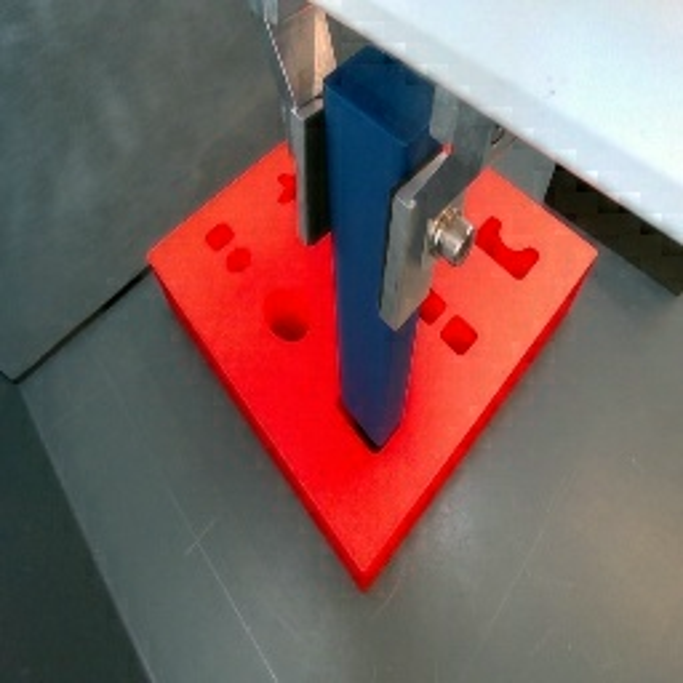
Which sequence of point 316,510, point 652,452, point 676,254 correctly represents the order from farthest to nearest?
point 676,254, point 652,452, point 316,510

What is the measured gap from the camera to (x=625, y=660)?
0.229 m

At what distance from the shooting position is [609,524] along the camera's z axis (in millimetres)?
259

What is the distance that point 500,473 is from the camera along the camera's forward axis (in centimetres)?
27.7

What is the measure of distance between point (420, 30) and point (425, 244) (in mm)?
53

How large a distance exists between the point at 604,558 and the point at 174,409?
295 millimetres

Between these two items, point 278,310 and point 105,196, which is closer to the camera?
point 278,310

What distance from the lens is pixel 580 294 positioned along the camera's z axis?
0.332m

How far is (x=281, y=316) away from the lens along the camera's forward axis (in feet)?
0.986

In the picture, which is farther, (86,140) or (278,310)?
(86,140)

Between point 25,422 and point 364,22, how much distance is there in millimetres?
332

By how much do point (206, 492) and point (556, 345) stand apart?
267mm

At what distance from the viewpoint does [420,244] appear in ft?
0.405

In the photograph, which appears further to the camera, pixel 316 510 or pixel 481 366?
pixel 481 366

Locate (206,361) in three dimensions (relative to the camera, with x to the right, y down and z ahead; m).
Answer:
(-0.098, 0.010, 0.325)

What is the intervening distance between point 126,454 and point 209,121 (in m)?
0.230

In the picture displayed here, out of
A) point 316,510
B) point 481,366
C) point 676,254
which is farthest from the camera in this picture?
point 676,254

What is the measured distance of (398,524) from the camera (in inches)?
8.61

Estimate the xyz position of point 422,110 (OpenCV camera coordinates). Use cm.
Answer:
(2.5, -4.9, 11.7)

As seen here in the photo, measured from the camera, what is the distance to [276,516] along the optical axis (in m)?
0.273

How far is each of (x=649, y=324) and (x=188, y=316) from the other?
1.126ft

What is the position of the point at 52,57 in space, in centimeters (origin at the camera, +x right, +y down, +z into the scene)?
(-21.7, -16.6, 32.0)

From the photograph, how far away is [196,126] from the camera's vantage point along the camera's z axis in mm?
375
